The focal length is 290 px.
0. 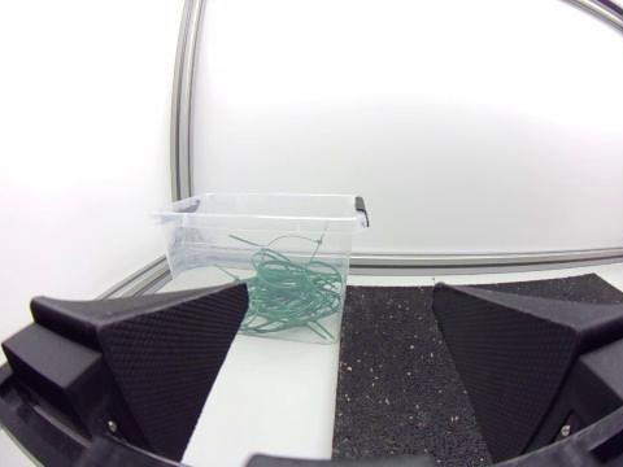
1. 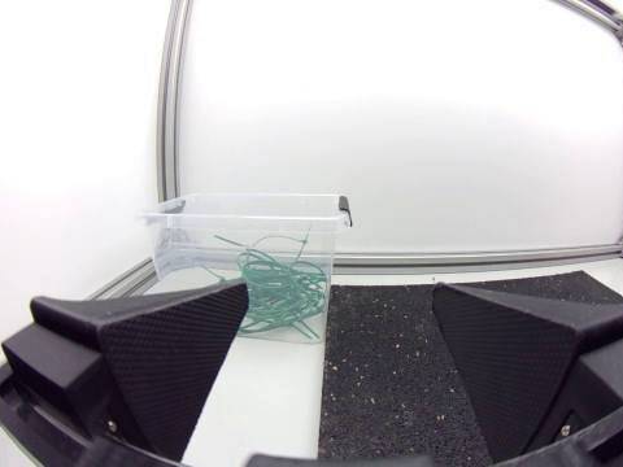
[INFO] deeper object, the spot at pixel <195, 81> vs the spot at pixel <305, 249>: spot at pixel <195, 81>
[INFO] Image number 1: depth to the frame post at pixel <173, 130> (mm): 574
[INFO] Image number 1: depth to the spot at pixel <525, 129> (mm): 527
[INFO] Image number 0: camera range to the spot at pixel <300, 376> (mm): 312
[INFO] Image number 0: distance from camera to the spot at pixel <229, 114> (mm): 598
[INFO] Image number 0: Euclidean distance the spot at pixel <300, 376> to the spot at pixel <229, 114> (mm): 540
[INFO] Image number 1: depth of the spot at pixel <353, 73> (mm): 541
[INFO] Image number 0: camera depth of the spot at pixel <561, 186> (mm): 529
